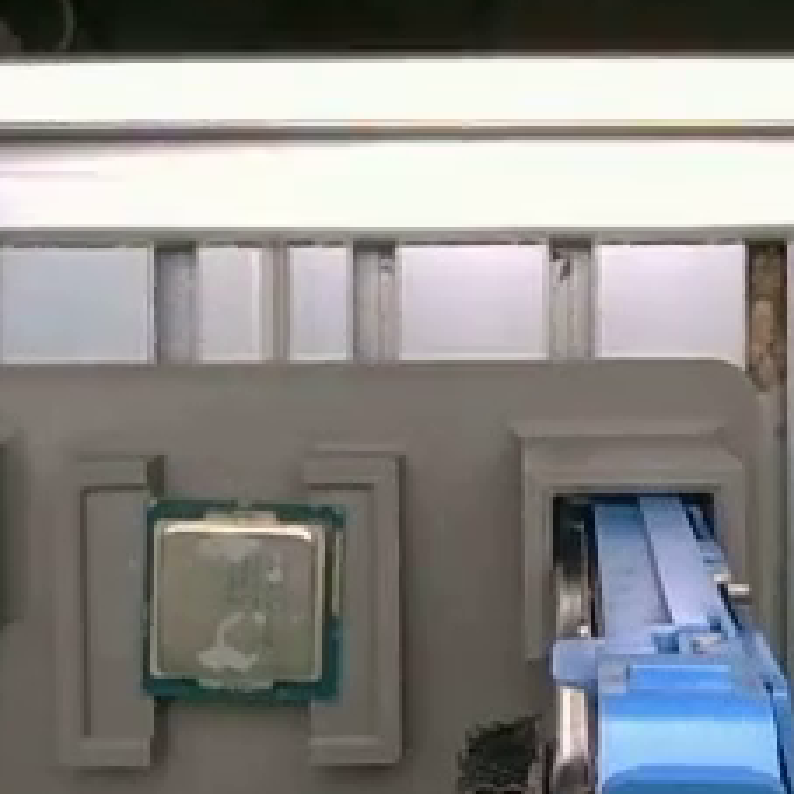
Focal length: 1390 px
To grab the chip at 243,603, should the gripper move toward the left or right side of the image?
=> Left.
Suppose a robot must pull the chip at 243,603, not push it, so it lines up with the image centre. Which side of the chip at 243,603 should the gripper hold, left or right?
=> Right.
